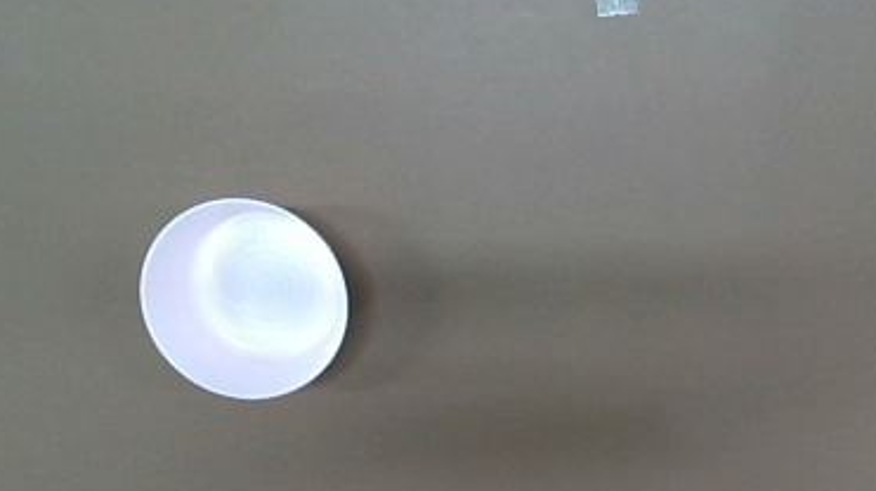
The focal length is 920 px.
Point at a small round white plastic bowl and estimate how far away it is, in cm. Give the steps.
Pixel: (239, 289)
Edge pixels: (140, 298), (345, 298)
Span in the image = 345 - 140 = 205 px
Physical span: about 11.9 cm
Distance from the camera = focal length * physical span / span in the image = 920 * 11.9 / 205 = 53.4 cm
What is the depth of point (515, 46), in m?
0.53
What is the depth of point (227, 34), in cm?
52.8
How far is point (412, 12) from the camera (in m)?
0.53
